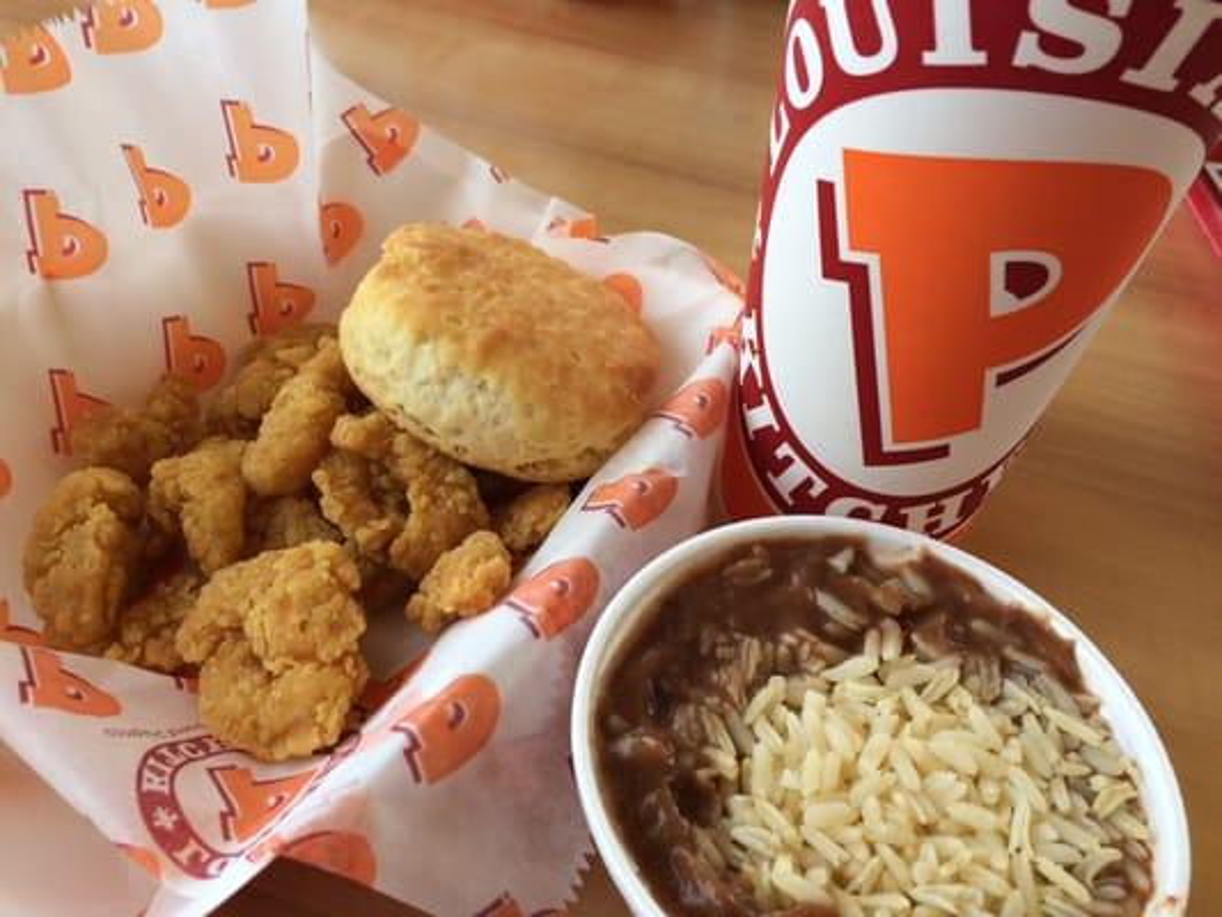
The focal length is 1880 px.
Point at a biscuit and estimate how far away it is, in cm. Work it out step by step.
Position in the image: (498, 354)
Edges: (356, 292), (643, 416)
Size in the image = sqrt((643 - 356)^2 + (416 - 292)^2) = 313 px
Actual size ≈ 7.2 cm
Distance from the camera = focal length * actual size / size in the image = 1880 * 7.2 / 313 = 43.2 cm
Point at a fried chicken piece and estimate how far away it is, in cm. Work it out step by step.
Position in the image: (278, 649)
Edges: (257, 757), (303, 544)
Size in the image = sqrt((303 - 257)^2 + (757 - 544)^2) = 218 px
Actual size ≈ 4.8 cm
Distance from the camera = focal length * actual size / size in the image = 1880 * 4.8 / 218 = 41.4 cm
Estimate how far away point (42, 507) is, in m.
0.442
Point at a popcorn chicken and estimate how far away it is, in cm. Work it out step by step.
Position in the image: (83, 555)
Edges: (67, 647), (102, 468)
Size in the image = sqrt((102 - 67)^2 + (647 - 468)^2) = 182 px
Actual size ≈ 4.1 cm
Distance from the camera = focal length * actual size / size in the image = 1880 * 4.1 / 182 = 42.4 cm
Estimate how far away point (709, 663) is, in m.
0.390
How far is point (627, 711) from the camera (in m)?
0.381
